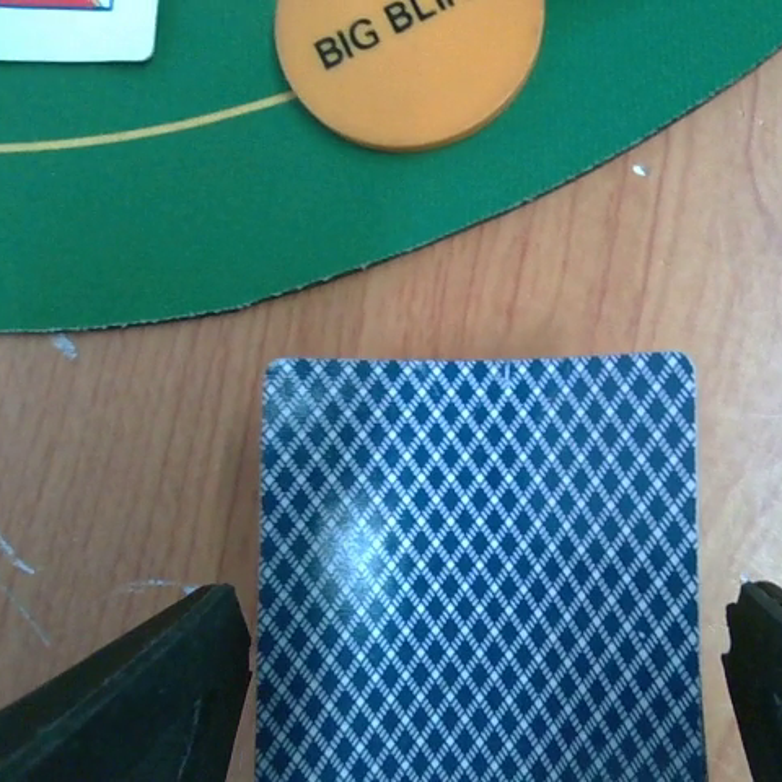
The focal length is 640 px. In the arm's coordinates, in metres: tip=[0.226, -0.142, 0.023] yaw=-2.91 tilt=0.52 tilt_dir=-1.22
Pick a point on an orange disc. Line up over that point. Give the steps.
Orange disc: at (403, 74)
Spot straight below the gripper: (484, 625)
Offset right in the image ~ -0.015 m
Offset up in the image ~ 0.093 m
Image right, in the arm's axes = (cos(yaw), sin(yaw)) = (cos(-2.91), sin(-2.91)) = (-0.973, -0.230)
Image up, in the arm's axes = (-sin(yaw), cos(yaw)) = (0.230, -0.973)
Move = offset right * image right + offset up * image up = -0.015 * (-0.973, -0.230) + 0.093 * (0.230, -0.973) = (0.036, -0.087) m
Target = tip + move = (0.226, -0.142) + (0.036, -0.087) = (0.262, -0.229) m
Distance to move = sqrt(0.036**2 + (-0.087)**2) = 0.094 m
Lined up before moving (within 0.02 m)? 0.094 >= 0.02, so no
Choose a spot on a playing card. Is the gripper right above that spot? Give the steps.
Playing card: at (21, 31)
Spot straight below the gripper: (484, 625)
Offset right in the image ~ -0.089 m
Offset up in the image ~ 0.106 m
Image right, in the arm's axes = (cos(yaw), sin(yaw)) = (cos(-2.91), sin(-2.91)) = (-0.973, -0.230)
Image up, in the arm's axes = (-sin(yaw), cos(yaw)) = (0.230, -0.973)
Move = offset right * image right + offset up * image up = -0.089 * (-0.973, -0.230) + 0.106 * (0.230, -0.973) = (0.111, -0.083) m
Target = tip + move = (0.226, -0.142) + (0.111, -0.083) = (0.337, -0.225) m
Distance to move = sqrt(0.111**2 + (-0.083)**2) = 0.139 m
Lined up (within 0.02 m)? 0.139 >= 0.02, so no
